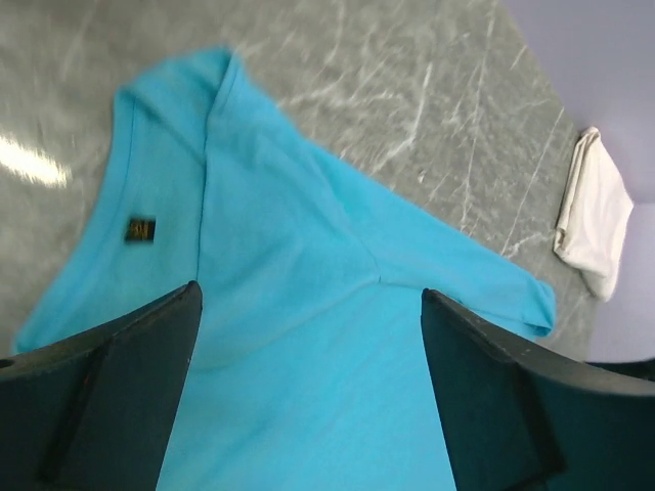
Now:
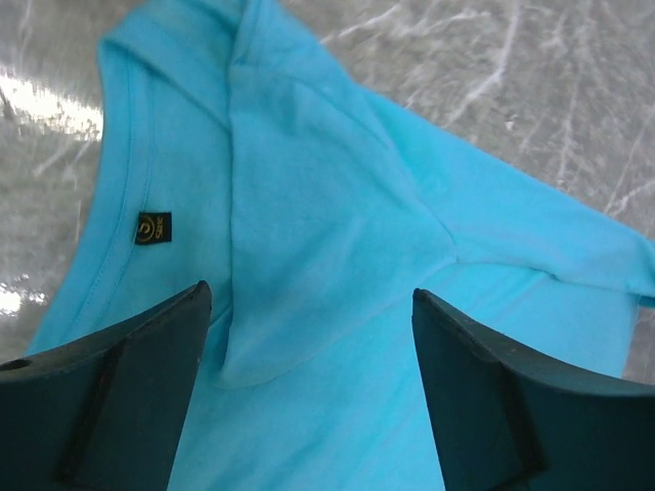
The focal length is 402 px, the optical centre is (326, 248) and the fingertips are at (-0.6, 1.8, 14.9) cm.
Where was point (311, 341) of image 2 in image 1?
[259, 334]
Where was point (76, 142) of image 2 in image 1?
[87, 161]
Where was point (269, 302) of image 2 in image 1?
[225, 300]
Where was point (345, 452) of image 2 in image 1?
[284, 442]
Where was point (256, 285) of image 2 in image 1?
[216, 285]
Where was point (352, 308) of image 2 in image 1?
[293, 310]
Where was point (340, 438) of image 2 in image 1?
[280, 427]
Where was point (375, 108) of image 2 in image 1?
[315, 157]
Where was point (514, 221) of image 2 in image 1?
[426, 254]
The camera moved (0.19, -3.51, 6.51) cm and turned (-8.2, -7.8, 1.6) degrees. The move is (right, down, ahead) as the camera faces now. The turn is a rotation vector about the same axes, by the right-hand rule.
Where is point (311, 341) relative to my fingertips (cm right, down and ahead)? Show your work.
Match in image 1: (259, 334)
Lens distortion: small
Without the rotation = (259, 334) rotated by (8.2, 7.8, -1.6) degrees = (317, 275)
Disparity in y = 275 - 341 = -66 px
Pixels from centre = 275 - 248 = 27 px
Depth = (focal length * move down - pixels from centre * move ahead) / disparity = (402 * (-3.51) - 27 * 6.51) / (-66) = (-1411.02 - 175.77) / (-66) = -1586.79 / (-66) = 24.0 cm
Right of the camera = (x - centre x) * depth / focal length = (311 - 326) * 24.0 / 402 = -0.9 cm
Down from the camera = (y - centre y) * depth / focal length = (341 - 248) * 24.0 / 402 = 5.6 cm
Offset = (right, down, depth) - fingertips = (-0.9, 5.6, 24.0) - (-0.6, 1.8, 14.9) = (-0.3, 3.8, 9.1) cm
Between the fingers? no
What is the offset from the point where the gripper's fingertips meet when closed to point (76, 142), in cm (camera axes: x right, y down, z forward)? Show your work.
Match in image 1: (87, 161)
Lens distortion: small
Without the rotation = (87, 161) rotated by (8.2, 7.8, -1.6) degrees = (145, 113)
Disparity in x = 145 - 76 = 69 px
Pixels from centre = 145 - 326 = -181 px
Depth = (focal length * move right - pixels from centre * move ahead) / disparity = (402 * 0.19 - (-181) * 6.51) / 69 = (76.38 - (-1178.31)) / 69 = 1254.69 / 69 = 18.2 cm
Right of the camera = (x - centre x) * depth / focal length = (76 - 326) * 18.2 / 402 = -11.3 cm
Down from the camera = (y - centre y) * depth / focal length = (142 - 248) * 18.2 / 402 = -4.8 cm
Offset = (right, down, depth) - fingertips = (-11.3, -4.8, 18.2) - (-0.6, 1.8, 14.9) = (-10.7, -6.6, 3.3) cm
Between the fingers? no
